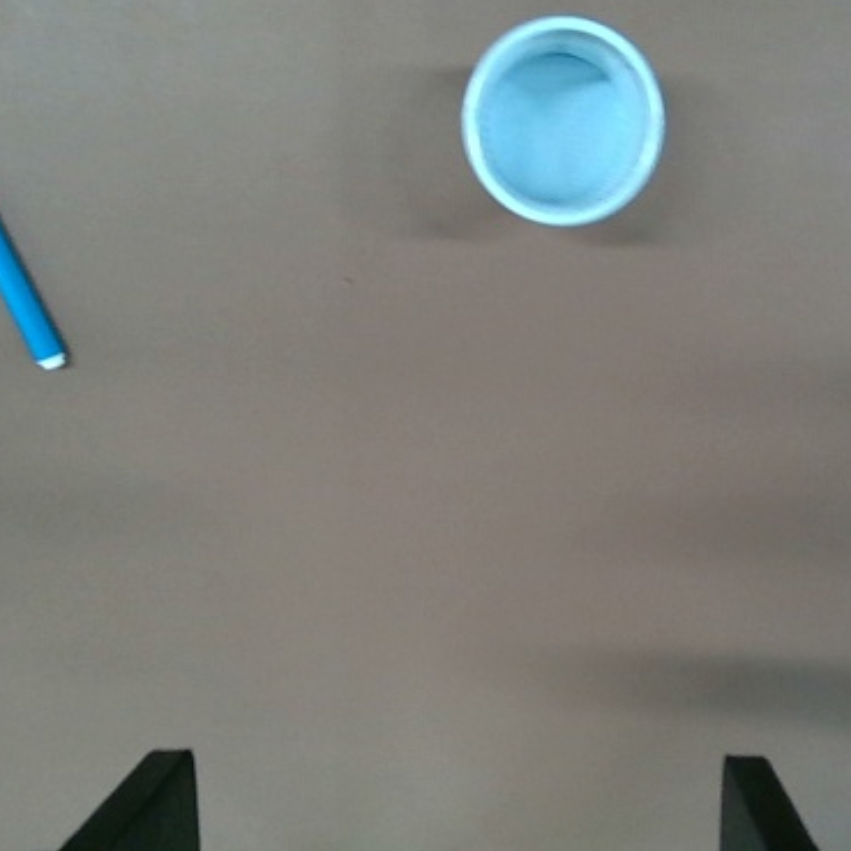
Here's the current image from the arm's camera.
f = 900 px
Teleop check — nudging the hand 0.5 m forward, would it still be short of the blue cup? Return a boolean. False
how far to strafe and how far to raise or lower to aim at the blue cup 0.033 m to the right; 0.204 m up
